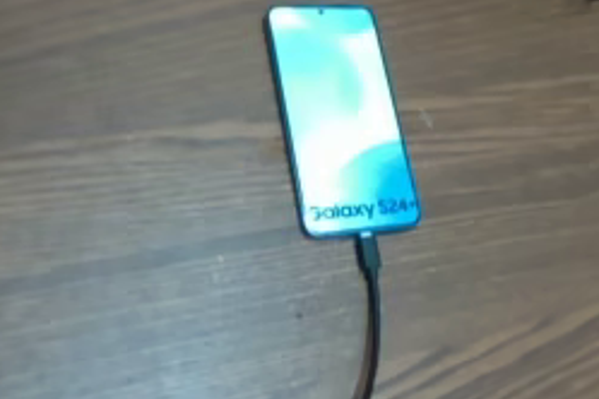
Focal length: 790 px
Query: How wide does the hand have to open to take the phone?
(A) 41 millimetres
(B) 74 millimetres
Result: (B) 74 millimetres
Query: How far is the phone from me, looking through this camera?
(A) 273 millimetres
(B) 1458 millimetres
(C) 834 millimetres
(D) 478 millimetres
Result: (D) 478 millimetres
